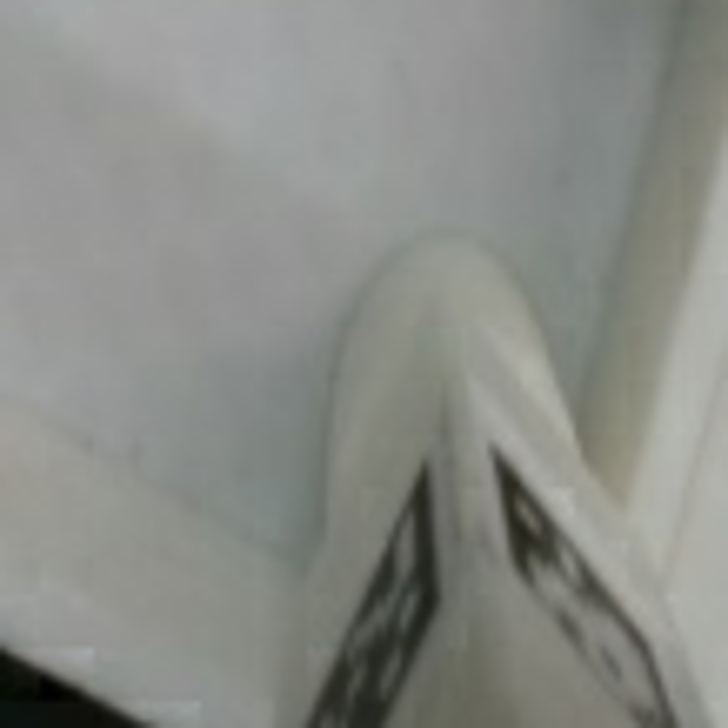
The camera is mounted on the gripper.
(1) Say the depth of the surface at <136, 36>.
1: 24.4 centimetres 2: 14.6 centimetres
Solution: 2: 14.6 centimetres
(2) How far is the surface at <150, 350> away from the surface at <263, 611>?
1: 1.3 centimetres 2: 2.7 centimetres
Solution: 2: 2.7 centimetres
(3) How far off is the surface at <170, 297> from whoever took this picture?
1: 22.9 centimetres 2: 51.8 centimetres 3: 34.5 centimetres 4: 15.3 centimetres
Solution: 4: 15.3 centimetres
(4) From where this photo was taken, how far away is the surface at <150, 350>?
1: 3.7 centimetres 2: 31.3 centimetres 3: 7.6 centimetres 4: 15.4 centimetres
Solution: 4: 15.4 centimetres
(5) Which is the more faraway one, the surface at <457, 564> or the surface at <370, 63>?
1: the surface at <370, 63> 2: the surface at <457, 564>
Solution: 1: the surface at <370, 63>
(6) Distance of the surface at <263, 611> from the lens?
1: 26.9 centimetres 2: 14.9 centimetres
Solution: 2: 14.9 centimetres
(7) Give the 3D distance separating the surface at <170, 297> and the surface at <370, 63>.
1: 3.4 centimetres 2: 6.6 centimetres
Solution: 1: 3.4 centimetres
(8) What's the depth of the surface at <30, 444> in this frame?
1: 14.9 centimetres 2: 54.1 centimetres 3: 102.9 centimetres 4: 28.4 centimetres
Solution: 1: 14.9 centimetres
